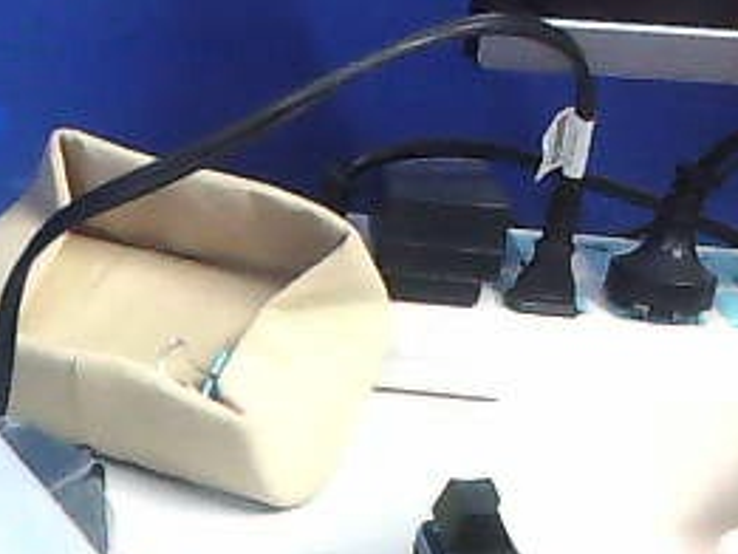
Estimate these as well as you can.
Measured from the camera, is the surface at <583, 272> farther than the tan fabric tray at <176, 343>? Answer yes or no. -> Yes.
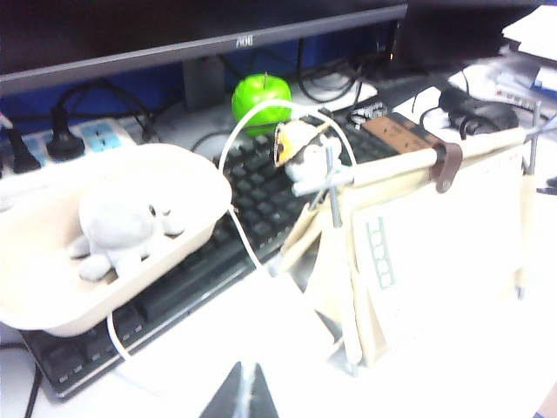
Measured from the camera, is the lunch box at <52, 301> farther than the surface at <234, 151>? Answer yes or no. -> No.
